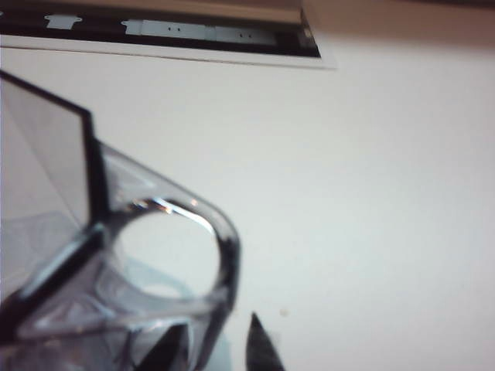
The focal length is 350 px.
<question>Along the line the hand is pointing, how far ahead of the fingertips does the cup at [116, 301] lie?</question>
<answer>About 5.4cm.</answer>
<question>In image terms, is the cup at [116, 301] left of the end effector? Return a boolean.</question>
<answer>True</answer>
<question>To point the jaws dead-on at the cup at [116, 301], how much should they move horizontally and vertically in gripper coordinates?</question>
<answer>5.6cm left, 4.9cm down.</answer>
